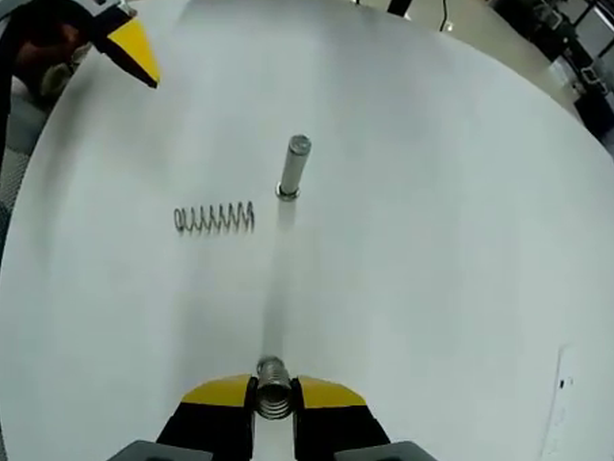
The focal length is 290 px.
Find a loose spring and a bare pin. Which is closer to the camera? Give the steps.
Loose spring: at (214, 216), depth ≈ 18.9 cm
Bare pin: at (294, 167), depth ≈ 15.5 cm
Depths: 15.5 < 18.9
Answer: bare pin
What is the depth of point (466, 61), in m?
0.263
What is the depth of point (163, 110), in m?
0.208
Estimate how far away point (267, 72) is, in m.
0.223
